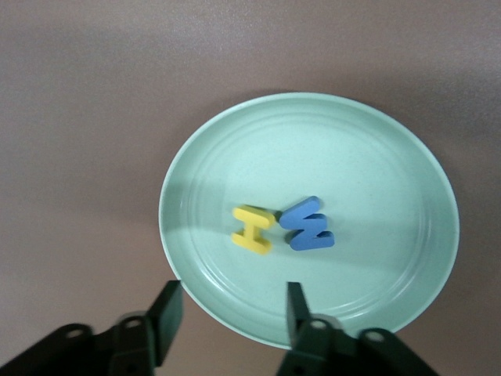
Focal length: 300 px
How far ahead of the fingertips, in the direction they point, is the mint green plate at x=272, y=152 in inches? Tell me briefly.
=> 2.1 in from the fingertips.
What's the planar correction from the current tool axis to the mint green plate in inches? Answer in a sentence.
=> Move 0.9 in right and 3.3 in up to align with the mint green plate.
Work out how the tool tip must move in its own frame to touch the yellow H-shaped letter. (Unit: inches) Tell me briefly.
=> Should be 0.5 in right, 1.4 in up and 2.5 in forward.
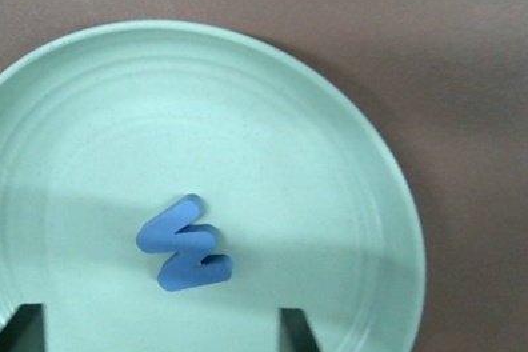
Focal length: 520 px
How far ahead of the fingertips, in the direction they point, is the mint green plate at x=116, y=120 in inches? Tell me briefly.
=> 2.3 in from the fingertips.
What's the planar correction from the current tool axis to the mint green plate in inches? Answer in a sentence.
=> Move 0.9 in left and 2.7 in up to align with the mint green plate.
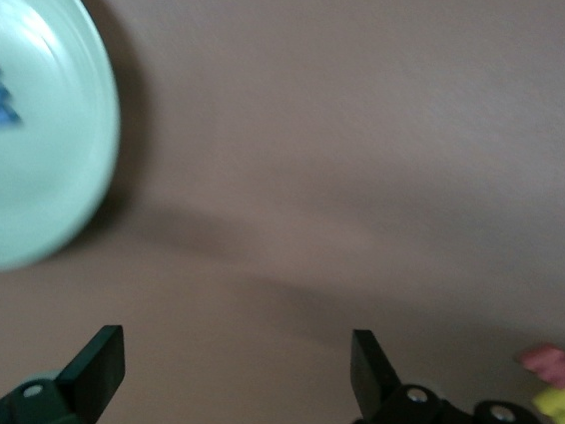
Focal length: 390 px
How far ahead of the fingertips, in the direction they point, is the mint green plate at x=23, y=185 in inches? Tell me briefly.
=> 3.5 in from the fingertips.
What's the planar correction from the current tool axis to the mint green plate in inches? Answer in a sentence.
=> Move 5.6 in left and 2.6 in up to align with the mint green plate.
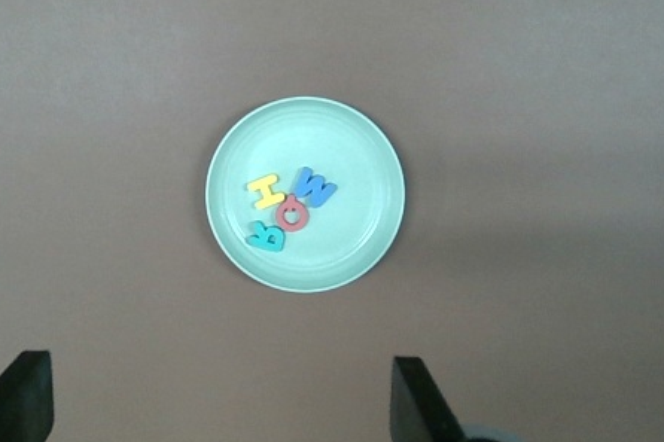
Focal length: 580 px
How far ahead of the fingertips, in the direction they point, is the mint green plate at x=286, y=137 in inches? Tell me briefly.
=> 17.2 in from the fingertips.
What's the planar correction from the current tool axis to the mint green plate in inches? Answer in a sentence.
=> Move 1.5 in right and 2.1 in up to align with the mint green plate.
